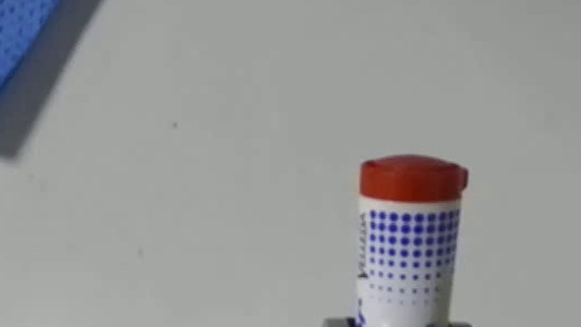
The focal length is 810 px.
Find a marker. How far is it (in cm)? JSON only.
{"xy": [411, 184], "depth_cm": 15.1}
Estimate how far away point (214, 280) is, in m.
0.272
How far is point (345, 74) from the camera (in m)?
0.250
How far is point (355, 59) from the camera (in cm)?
24.8
